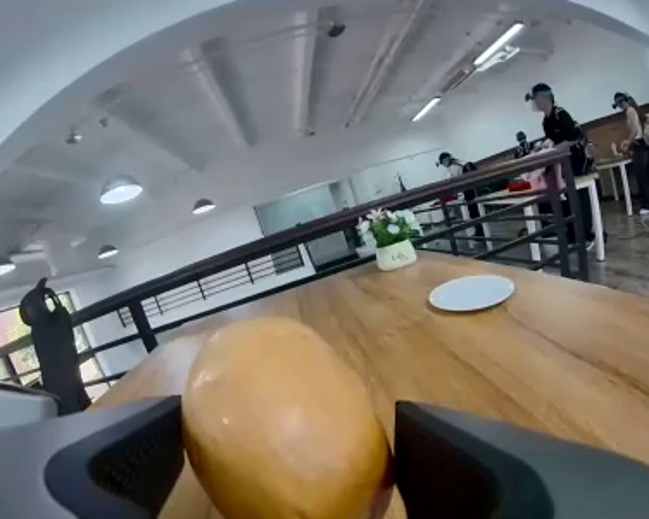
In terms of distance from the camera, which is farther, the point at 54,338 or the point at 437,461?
the point at 54,338

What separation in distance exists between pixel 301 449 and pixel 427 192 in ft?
4.061

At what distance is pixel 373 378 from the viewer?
0.316 meters

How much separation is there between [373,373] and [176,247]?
21.951 ft

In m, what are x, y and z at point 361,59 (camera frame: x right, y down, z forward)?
(0.730, -3.482, 3.956)

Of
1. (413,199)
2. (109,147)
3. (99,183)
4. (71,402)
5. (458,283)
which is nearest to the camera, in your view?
(458,283)

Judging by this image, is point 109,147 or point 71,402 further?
point 109,147

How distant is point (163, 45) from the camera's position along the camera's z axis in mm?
963

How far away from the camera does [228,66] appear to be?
3.195 metres

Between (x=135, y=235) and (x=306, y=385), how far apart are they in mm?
7400

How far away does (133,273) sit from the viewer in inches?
221.94

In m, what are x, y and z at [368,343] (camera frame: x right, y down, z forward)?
(0.073, 0.136, 0.408)

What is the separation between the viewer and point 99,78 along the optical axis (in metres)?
0.913

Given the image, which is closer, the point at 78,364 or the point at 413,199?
the point at 78,364

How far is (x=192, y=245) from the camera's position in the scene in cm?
591.8

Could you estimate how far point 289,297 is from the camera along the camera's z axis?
87.3 cm

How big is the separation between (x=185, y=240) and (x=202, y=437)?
6781mm

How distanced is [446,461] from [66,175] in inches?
227.78

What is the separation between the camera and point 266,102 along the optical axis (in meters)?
4.622

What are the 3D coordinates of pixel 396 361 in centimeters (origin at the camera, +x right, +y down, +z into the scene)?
(10.1, 13.8, 34.0)

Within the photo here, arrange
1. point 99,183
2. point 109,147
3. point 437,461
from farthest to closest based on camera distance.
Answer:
point 99,183
point 109,147
point 437,461

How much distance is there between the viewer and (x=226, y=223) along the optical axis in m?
6.076

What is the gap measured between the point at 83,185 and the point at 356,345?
20.333 feet
